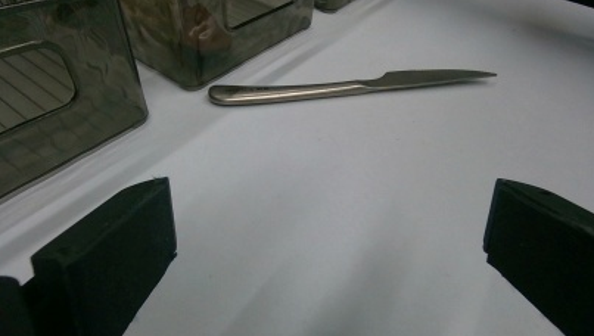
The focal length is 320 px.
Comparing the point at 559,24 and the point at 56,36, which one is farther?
the point at 559,24

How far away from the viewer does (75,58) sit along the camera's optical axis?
142mm

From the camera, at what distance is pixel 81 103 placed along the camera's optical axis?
0.15 m

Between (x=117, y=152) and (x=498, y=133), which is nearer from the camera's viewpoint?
(x=117, y=152)

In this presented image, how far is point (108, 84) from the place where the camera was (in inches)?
6.37

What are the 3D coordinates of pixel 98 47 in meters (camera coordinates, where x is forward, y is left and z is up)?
(0.148, 0.092, 0.056)

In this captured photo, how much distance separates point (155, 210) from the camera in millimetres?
77

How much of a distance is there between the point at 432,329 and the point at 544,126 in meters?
0.20

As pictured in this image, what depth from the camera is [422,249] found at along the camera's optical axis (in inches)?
6.24

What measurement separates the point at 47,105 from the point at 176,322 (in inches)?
5.95

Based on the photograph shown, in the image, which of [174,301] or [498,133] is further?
[498,133]

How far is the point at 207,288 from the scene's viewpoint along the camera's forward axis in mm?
135

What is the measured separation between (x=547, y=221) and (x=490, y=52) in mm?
305

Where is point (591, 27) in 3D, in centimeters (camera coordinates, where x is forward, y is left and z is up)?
(37.8, -35.4, 16.9)

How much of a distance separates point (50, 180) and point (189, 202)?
2.75 inches

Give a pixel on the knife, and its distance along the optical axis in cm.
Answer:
(342, 87), 23.1 cm

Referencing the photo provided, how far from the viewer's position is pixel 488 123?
234mm

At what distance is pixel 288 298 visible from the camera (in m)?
0.14
